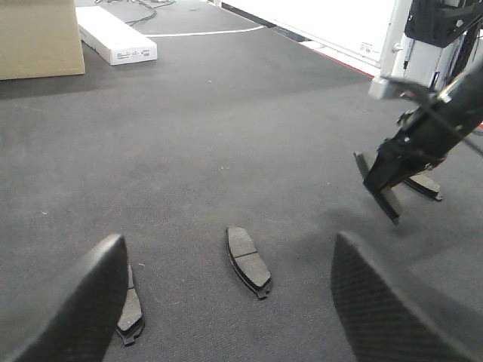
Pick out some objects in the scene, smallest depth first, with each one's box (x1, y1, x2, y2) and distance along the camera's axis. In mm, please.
1. brown cardboard box: [0, 0, 85, 79], 887 mm
2. white cardboard box: [76, 6, 158, 65], 1091 mm

